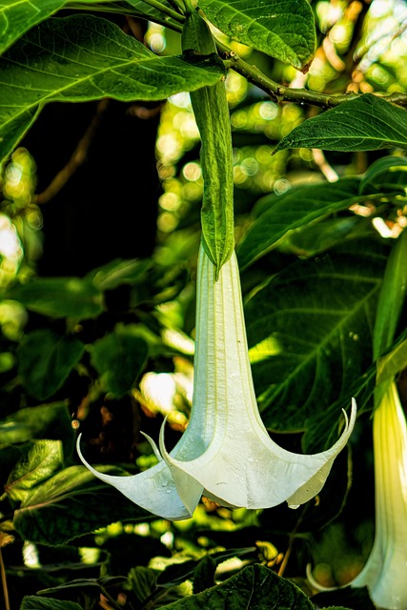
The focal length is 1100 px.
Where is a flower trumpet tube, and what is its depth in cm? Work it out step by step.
Pixel: (236, 414)
Edge pixels: (200, 248), (263, 507)
Span in pixels = √((263 - 200)² + (507 - 248)²) = 267 px
Physical span ≈ 16.0 cm
Distance from the camera = focal length · physical span / span in pixels = 1100 · 16.0 / 267 = 65.9 cm
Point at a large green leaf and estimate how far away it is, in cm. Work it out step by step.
Pixel: (314, 333)
Edge pixels: (274, 428), (359, 239)
Span in pixels = √((359 - 274)² + (428 - 239)²) = 207 px
Physical span ≈ 16.4 cm
Distance from the camera = focal length · physical span / span in pixels = 1100 · 16.4 / 207 = 87.1 cm
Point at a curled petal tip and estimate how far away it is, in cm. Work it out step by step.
Pixel: (147, 489)
Edge pixels: (78, 455), (192, 511)
Span in pixels = √((192 - 78)² + (511 - 455)²) = 127 px
Physical span ≈ 7.4 cm
Distance from the camera = focal length · physical span / span in pixels = 1100 · 7.4 / 127 = 64.1 cm
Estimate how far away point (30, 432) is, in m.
0.869
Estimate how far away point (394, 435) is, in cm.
78.7
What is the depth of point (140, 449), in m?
1.016
